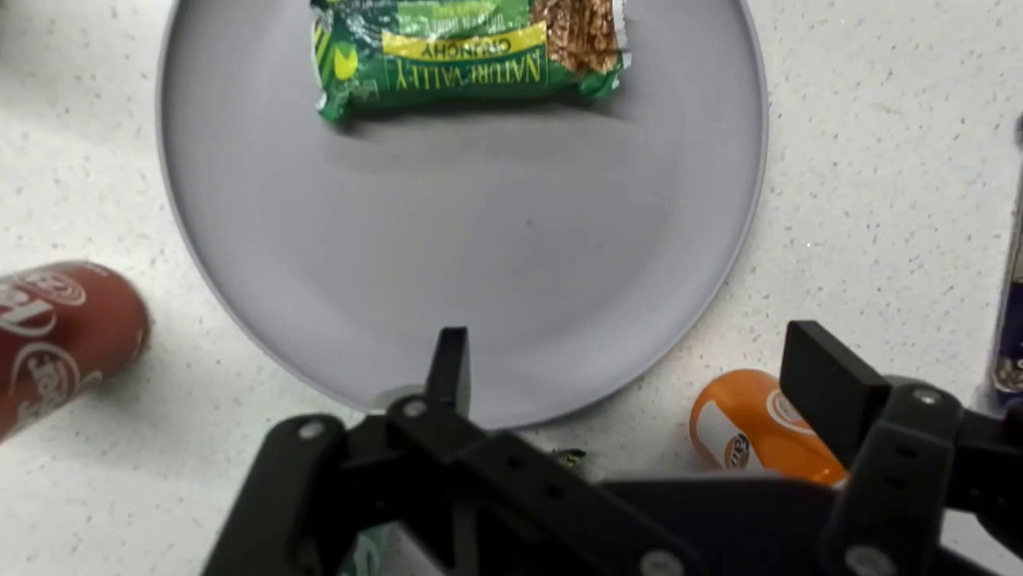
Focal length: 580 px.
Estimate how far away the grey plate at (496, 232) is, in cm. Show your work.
True span ≈ 26.0 cm
Edge pixels: (173, 214), (754, 214)
Apparent span = 754 - 173 = 581 px
Distance from the camera = focal length * true span / apparent span = 580 * 26.0 / 581 = 26.0 cm
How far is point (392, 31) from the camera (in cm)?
23.1
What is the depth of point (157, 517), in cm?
29.6
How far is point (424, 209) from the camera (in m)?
0.27
